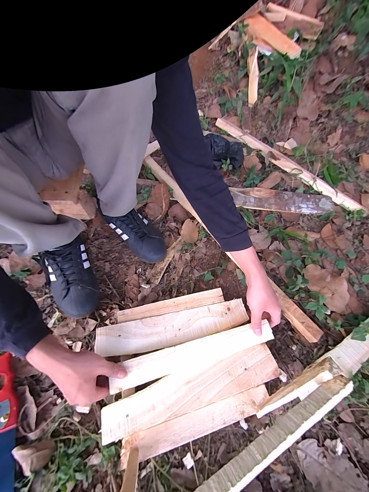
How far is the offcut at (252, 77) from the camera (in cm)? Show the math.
Endpoints: (252, 48), (253, 105)
Actual span ≈ 26.6 cm
Span in the image = sqrt((253 - 252)^2 + (105 - 48)^2) = 57 px
Focal length ≈ 180 px
Distance from the camera = focal length * actual span / span in the image = 180 * 26.6 / 57 = 84.0 cm
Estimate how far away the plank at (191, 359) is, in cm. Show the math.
Endpoints: (109, 382), (271, 334)
Actual span ≈ 35.7 cm
Span in the image = sqrt((271 - 109)^2 + (382 - 334)^2) = 169 px
Distance from the camera = focal length * actual span / span in the image = 180 * 35.7 / 169 = 38.0 cm
